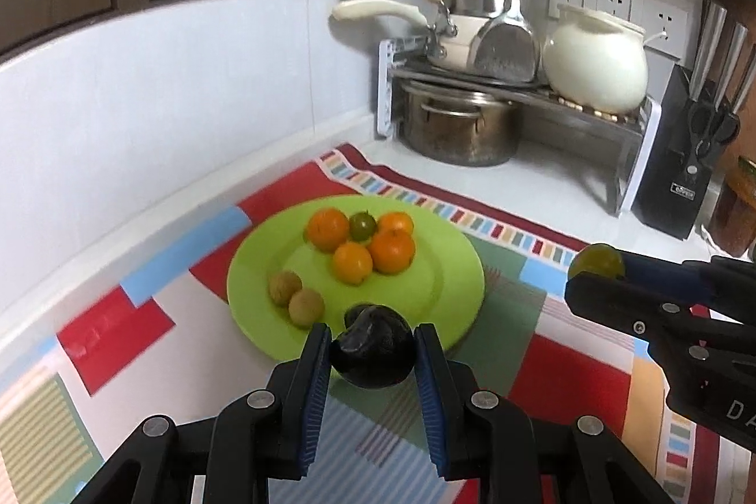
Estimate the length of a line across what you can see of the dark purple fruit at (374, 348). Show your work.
True size ≈ 2.9 cm
Endpoints: (355, 386), (395, 311)
Size in the image = √((395 − 355)² + (386 − 311)²) = 85 px
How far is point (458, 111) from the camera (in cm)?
44.4
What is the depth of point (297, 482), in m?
0.176
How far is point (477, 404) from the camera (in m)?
0.076
